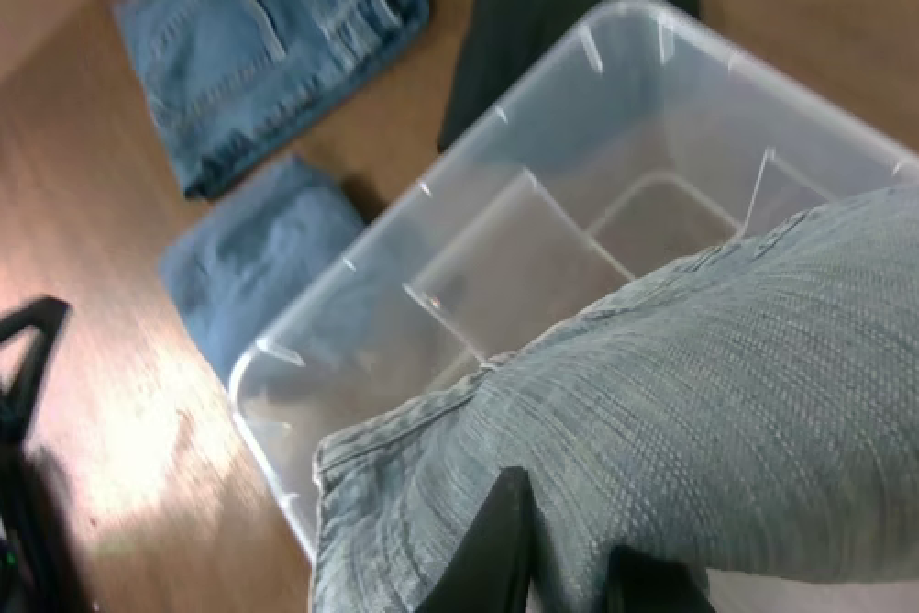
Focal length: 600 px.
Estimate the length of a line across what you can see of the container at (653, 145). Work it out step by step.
Actual size ~ 28.3 cm
Opposite edges: (233, 413), (789, 80)
Size in the image = sqrt((789 - 233)**2 + (413 - 80)**2) = 648 px
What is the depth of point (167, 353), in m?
0.48
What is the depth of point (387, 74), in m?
0.52
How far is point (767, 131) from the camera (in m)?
0.27
